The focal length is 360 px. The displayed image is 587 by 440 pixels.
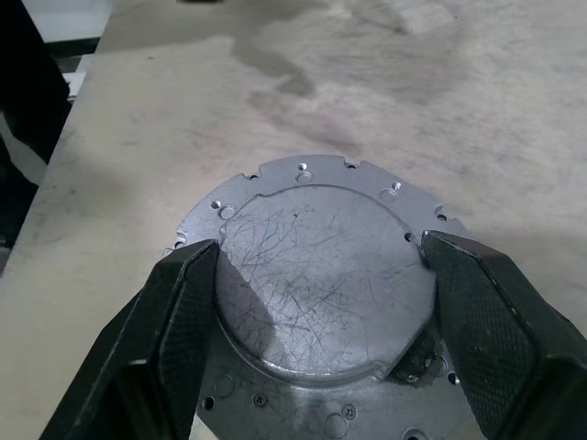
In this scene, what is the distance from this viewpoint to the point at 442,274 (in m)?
0.090

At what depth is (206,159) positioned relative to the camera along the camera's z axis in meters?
0.171

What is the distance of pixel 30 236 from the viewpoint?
0.513 feet

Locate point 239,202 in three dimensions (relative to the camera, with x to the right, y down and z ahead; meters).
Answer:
(-0.015, -0.006, 0.111)

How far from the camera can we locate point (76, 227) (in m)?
0.156

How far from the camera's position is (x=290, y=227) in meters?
0.103

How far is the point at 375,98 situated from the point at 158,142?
0.111 meters

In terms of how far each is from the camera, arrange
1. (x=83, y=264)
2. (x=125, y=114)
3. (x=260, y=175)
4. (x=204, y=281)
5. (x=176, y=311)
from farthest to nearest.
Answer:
(x=125, y=114) > (x=83, y=264) > (x=260, y=175) > (x=204, y=281) > (x=176, y=311)

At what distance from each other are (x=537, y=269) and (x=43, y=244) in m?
0.193

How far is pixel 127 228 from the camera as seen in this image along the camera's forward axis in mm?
153

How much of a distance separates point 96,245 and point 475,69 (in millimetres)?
200

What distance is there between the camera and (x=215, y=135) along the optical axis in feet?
0.586

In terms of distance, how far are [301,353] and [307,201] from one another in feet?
0.143

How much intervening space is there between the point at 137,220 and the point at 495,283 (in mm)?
136

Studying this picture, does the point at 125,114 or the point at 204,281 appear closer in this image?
the point at 204,281

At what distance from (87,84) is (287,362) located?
207 mm

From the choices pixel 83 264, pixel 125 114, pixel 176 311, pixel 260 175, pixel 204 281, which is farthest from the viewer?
pixel 125 114

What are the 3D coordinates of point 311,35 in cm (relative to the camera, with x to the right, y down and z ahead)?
(1.4, -11.1, 21.6)

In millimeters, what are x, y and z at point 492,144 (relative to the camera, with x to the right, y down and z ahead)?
(89, -34, 157)

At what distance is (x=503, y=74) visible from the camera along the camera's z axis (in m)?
0.181

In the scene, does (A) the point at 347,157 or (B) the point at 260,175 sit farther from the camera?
(A) the point at 347,157

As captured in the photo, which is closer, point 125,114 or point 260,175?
point 260,175

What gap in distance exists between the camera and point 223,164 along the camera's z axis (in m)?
0.168
